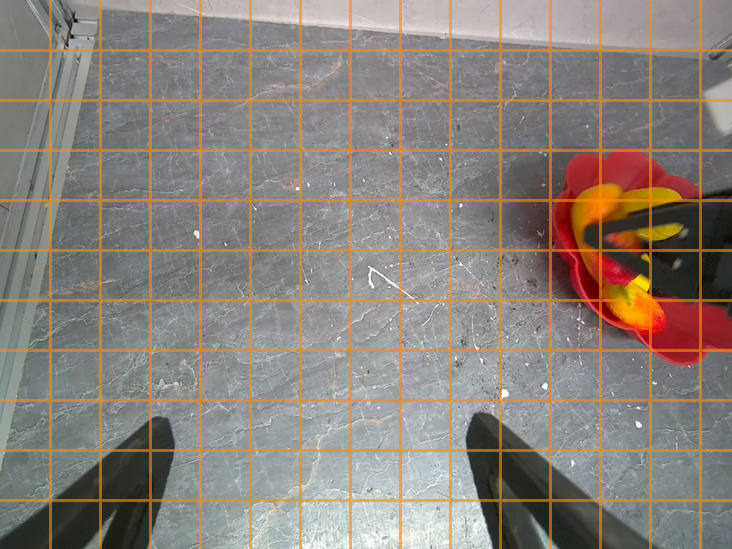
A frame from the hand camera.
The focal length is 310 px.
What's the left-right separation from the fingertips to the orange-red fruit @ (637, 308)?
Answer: right by 34.8 cm
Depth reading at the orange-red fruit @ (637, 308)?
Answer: 33.5 cm
